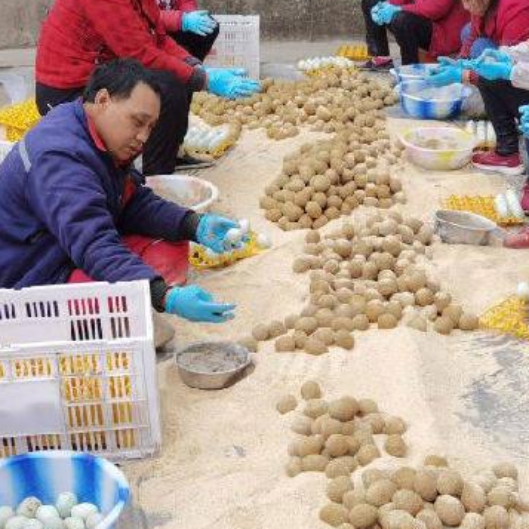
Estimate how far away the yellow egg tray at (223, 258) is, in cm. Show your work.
Opposite edges: (189, 261), (264, 247)
True size ≈ 31.3 cm
Apparent size = √((264 - 189)² + (261 - 247)²) = 76 px
Focal length ≈ 950 px
Depth = focal length · true size / apparent size = 950 · 31.3 / 76 = 391.2 cm
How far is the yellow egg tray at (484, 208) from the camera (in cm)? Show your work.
Opposite edges: (445, 209), (521, 209)
True size ≈ 35.4 cm
Apparent size = 521 - 445 = 76 px
Depth = focal length · true size / apparent size = 950 · 35.4 / 76 = 442.5 cm
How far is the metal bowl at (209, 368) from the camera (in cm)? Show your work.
Opposite edges: (175, 367), (253, 363)
True size ≈ 26.0 cm
Apparent size = √((253 - 175)² + (367 - 363)²) = 78 px
Depth = focal length · true size / apparent size = 950 · 26.0 / 78 = 316.7 cm
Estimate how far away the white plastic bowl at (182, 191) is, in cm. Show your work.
Opposite edges: (146, 177), (215, 203)
True size ≈ 32.4 cm
Apparent size = √((215 - 146)² + (203 - 177)²) = 74 px
Depth = focal length · true size / apparent size = 950 · 32.4 / 74 = 415.9 cm
